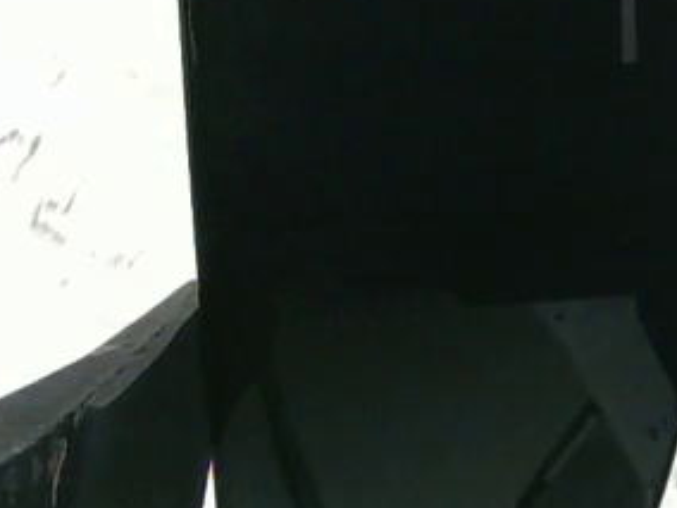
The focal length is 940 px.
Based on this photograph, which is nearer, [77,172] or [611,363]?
[611,363]

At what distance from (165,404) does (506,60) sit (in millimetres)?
58

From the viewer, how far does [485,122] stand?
111mm

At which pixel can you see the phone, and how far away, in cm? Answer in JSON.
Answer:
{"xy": [492, 79], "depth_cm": 10.8}

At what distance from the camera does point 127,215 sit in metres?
0.333

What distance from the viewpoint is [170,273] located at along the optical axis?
32.9cm

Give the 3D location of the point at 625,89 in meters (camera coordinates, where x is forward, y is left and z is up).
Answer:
(0.108, -0.034, 0.020)

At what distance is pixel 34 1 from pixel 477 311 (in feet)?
0.838

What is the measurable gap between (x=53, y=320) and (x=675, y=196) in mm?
290

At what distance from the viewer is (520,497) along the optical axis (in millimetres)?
144

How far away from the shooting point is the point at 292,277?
12.5 cm

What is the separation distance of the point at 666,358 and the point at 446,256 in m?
0.036

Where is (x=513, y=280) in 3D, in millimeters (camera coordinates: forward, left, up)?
(123, -23, -3)

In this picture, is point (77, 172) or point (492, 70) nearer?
point (492, 70)

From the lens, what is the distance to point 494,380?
13.2 cm

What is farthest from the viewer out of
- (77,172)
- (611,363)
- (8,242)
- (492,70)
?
(8,242)

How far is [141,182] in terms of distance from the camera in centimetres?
32.6

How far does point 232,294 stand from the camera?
128mm
